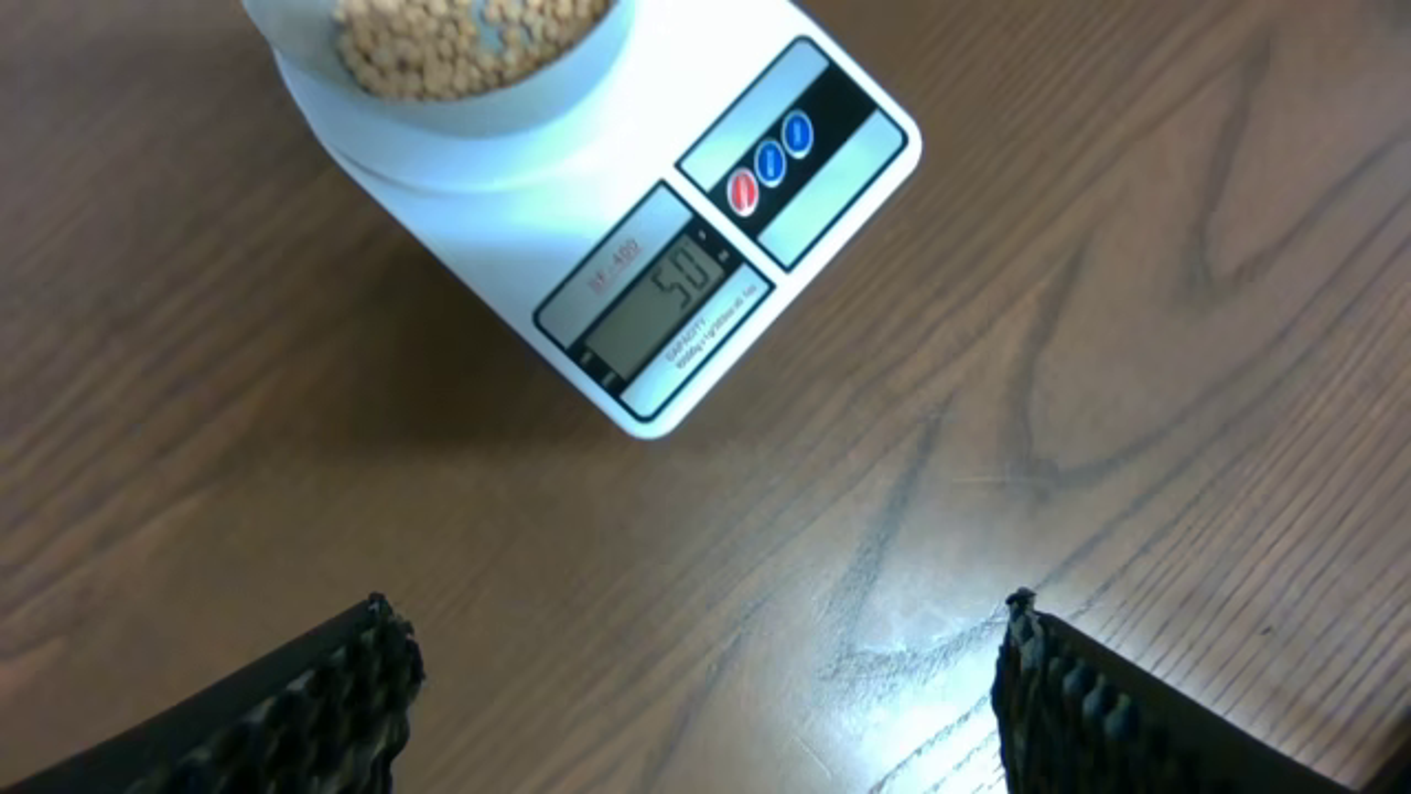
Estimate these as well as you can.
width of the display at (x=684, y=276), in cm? Something like 2.1 cm.
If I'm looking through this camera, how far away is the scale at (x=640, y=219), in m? About 0.250 m.
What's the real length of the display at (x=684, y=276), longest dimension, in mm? I'd put the display at (x=684, y=276) at 52 mm.
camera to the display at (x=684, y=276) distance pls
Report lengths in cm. Estimated at 25.2 cm.
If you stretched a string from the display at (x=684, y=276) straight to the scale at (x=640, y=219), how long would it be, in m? Around 0.025 m, point to point.
